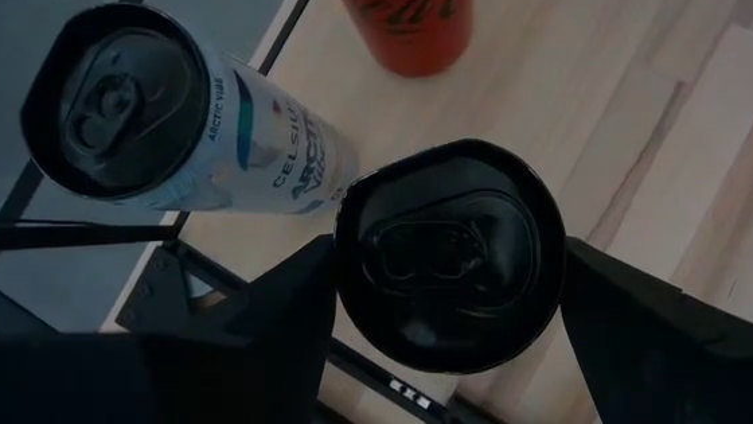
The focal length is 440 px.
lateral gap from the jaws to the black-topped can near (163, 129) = 7.8 cm left.
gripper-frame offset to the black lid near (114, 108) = 9.2 cm left, 3.5 cm up and 1.9 cm forward.
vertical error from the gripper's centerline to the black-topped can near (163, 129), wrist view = 3.0 cm up.
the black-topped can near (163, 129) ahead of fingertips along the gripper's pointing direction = 1.7 cm.
